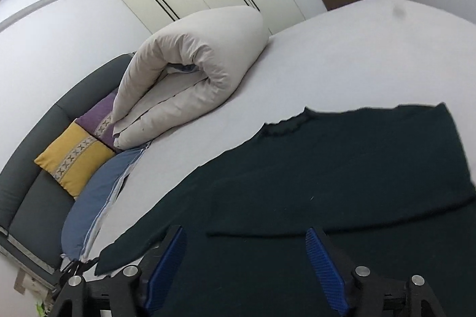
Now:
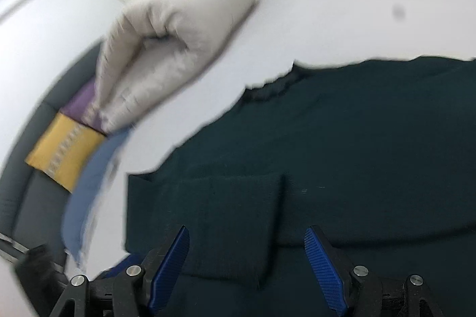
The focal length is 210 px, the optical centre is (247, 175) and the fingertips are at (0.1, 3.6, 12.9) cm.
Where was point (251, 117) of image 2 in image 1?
[267, 147]
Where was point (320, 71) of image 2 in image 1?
[326, 115]
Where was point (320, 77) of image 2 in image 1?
[325, 120]
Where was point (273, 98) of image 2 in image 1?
[287, 134]
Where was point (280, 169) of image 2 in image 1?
[288, 184]
